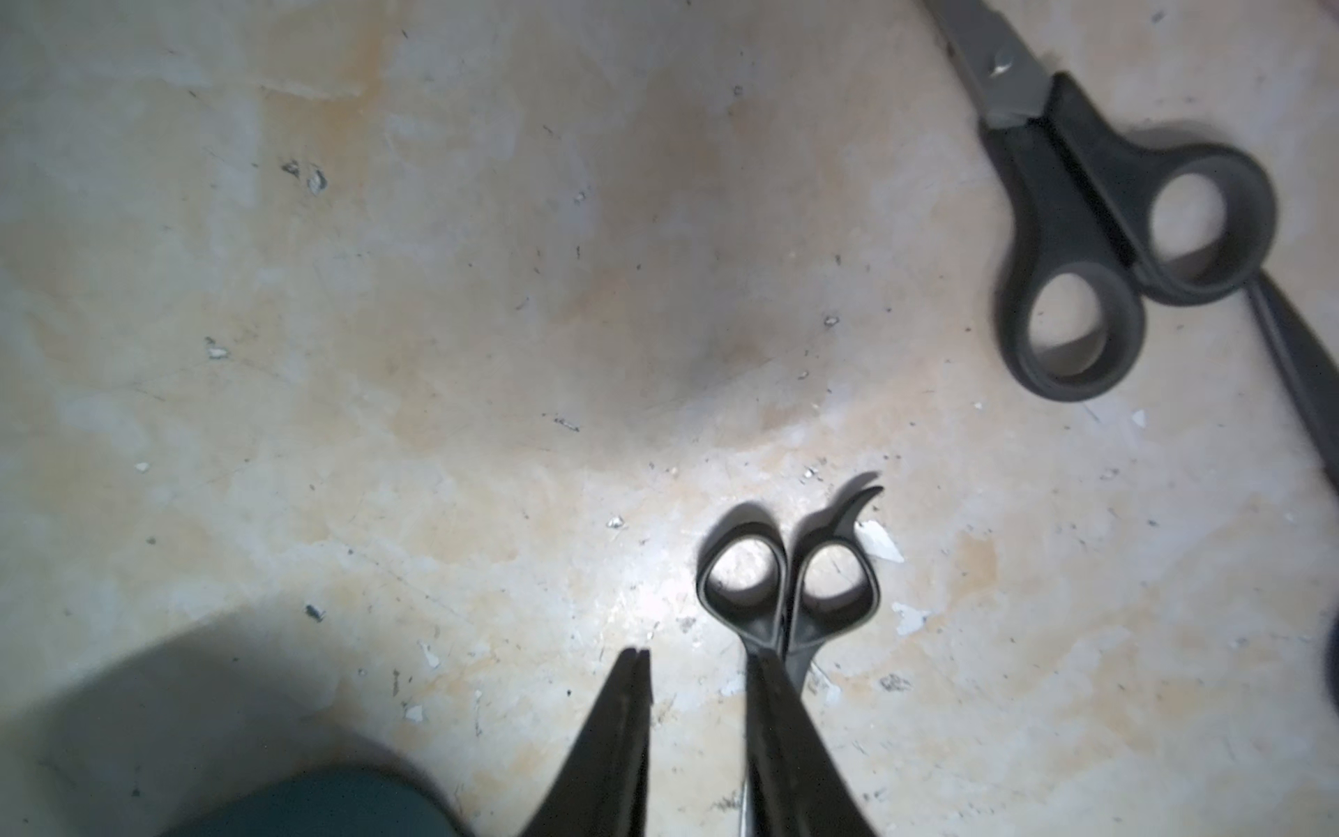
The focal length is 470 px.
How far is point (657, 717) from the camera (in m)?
0.16
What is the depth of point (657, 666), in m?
0.15
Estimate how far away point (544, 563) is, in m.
0.15
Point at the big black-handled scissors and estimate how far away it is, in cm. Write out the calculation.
Position in the image: (778, 620)
Endpoints: (738, 636), (876, 486)
Size in the image = √((876 − 738)² + (636 − 486)²) = 204 px
Real size ≈ 6.0 cm
Distance from the camera = focal length × real size ÷ size in the image = 470 × 6.0 ÷ 204 = 13.8 cm
